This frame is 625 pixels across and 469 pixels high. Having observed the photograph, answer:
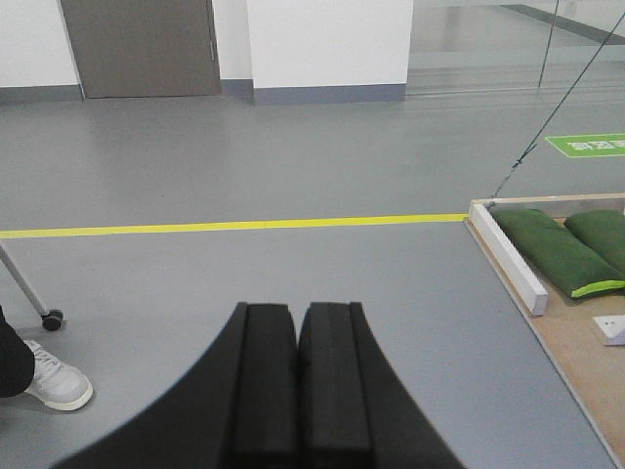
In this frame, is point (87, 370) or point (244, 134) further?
point (244, 134)

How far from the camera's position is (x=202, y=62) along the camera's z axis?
10.263 ft

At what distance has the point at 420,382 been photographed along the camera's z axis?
118.3cm

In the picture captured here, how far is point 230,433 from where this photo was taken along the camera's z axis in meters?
0.08

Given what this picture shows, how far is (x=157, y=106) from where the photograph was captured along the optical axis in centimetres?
308.2

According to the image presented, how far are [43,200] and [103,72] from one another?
4.648ft

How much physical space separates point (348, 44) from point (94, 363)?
7.427ft

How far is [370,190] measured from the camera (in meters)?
2.05

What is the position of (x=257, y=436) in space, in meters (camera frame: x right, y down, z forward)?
(-0.007, 0.039, 0.084)

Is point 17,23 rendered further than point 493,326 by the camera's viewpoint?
Yes

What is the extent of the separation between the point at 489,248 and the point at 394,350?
22.47 inches

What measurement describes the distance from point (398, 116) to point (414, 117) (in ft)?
0.29

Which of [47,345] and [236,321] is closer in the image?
[236,321]

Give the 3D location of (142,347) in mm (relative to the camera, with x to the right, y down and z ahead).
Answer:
(-429, 365, 1318)

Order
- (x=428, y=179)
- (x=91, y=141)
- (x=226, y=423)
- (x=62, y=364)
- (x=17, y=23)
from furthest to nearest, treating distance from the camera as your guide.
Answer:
1. (x=17, y=23)
2. (x=91, y=141)
3. (x=428, y=179)
4. (x=62, y=364)
5. (x=226, y=423)

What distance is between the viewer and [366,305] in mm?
1406

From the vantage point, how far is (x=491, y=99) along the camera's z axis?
2.96 metres

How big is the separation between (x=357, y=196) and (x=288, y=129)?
2.766 ft

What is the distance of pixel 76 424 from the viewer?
1.12 m

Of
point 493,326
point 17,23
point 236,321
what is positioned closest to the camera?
point 236,321

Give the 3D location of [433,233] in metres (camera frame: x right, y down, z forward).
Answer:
(0.479, 0.072, 1.740)

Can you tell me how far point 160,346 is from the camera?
4.328 ft

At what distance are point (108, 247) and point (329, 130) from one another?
136.9 centimetres
